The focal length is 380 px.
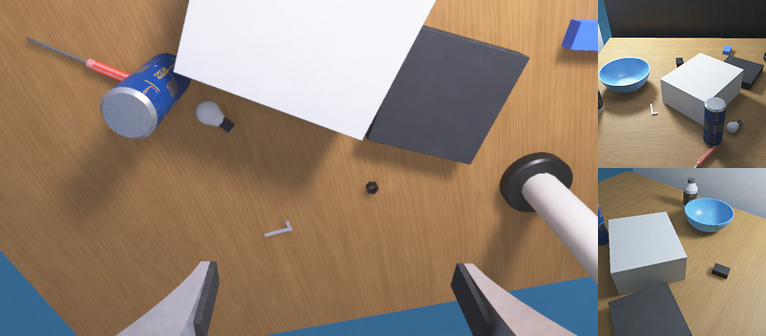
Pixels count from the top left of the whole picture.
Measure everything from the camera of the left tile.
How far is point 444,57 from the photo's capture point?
0.431 meters

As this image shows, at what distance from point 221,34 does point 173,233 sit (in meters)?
0.357

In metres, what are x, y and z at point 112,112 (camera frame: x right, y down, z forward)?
(-0.174, -0.052, 0.357)

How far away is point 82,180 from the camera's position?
1.821ft

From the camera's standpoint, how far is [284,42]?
36.1 cm

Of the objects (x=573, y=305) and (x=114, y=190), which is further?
(x=573, y=305)

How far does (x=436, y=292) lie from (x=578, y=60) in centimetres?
41.3

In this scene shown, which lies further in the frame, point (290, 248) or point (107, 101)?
point (290, 248)

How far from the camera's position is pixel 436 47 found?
0.425m

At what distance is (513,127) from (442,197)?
13.4 cm

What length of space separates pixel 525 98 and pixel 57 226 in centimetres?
69.8

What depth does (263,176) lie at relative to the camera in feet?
1.801

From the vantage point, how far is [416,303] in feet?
2.229

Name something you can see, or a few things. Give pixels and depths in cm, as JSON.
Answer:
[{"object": "hex key", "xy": [280, 230], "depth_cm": 59.3}, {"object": "screwdriver", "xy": [89, 63], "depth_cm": 45.7}, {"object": "can", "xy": [143, 98], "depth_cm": 35.2}, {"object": "box", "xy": [302, 53], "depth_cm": 36.7}, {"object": "nut", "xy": [372, 184], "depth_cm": 54.4}, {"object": "block", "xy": [581, 35], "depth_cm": 42.9}]

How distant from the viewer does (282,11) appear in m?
0.348

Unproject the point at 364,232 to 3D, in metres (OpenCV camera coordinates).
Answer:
(0.103, 0.100, 0.598)

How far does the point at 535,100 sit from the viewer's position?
487 millimetres

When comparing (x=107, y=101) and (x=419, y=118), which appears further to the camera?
(x=419, y=118)
